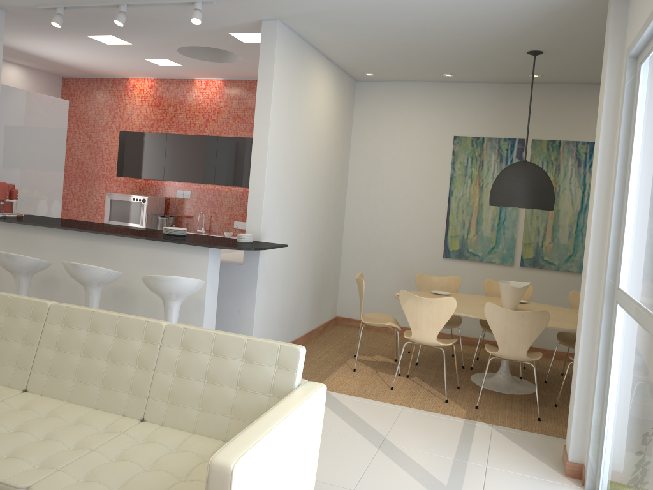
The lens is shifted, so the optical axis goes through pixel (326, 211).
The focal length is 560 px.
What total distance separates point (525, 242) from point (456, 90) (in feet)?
6.60

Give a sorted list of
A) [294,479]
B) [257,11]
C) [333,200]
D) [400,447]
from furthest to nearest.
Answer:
[333,200] → [257,11] → [400,447] → [294,479]

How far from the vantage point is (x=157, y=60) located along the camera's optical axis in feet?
23.6

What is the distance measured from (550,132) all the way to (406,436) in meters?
4.12

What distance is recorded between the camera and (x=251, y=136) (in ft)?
25.7

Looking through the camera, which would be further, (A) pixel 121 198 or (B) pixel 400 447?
(A) pixel 121 198

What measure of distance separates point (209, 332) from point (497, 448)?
92.3 inches

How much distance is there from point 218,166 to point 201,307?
11.2ft

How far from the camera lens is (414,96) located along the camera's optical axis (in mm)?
7103

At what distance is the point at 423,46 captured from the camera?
549cm

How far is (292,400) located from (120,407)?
1.02 meters

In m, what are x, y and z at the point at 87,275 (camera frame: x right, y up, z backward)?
(-1.80, -0.48, -4.26)

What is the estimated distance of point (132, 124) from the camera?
8501 mm

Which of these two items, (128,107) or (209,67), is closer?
(209,67)

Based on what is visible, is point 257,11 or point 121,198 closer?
point 257,11

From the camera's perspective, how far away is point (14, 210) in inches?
235

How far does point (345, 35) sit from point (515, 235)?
3137mm

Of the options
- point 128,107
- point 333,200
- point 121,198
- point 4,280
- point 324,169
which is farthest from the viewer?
point 128,107

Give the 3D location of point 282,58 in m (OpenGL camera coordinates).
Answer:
(-0.40, 1.40, -5.15)

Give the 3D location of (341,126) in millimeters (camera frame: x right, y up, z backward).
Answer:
(184, 1052, -6938)

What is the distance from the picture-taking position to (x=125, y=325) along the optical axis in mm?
3066

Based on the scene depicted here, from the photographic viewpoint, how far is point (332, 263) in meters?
7.08

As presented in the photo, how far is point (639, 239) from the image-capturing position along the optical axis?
2907 millimetres
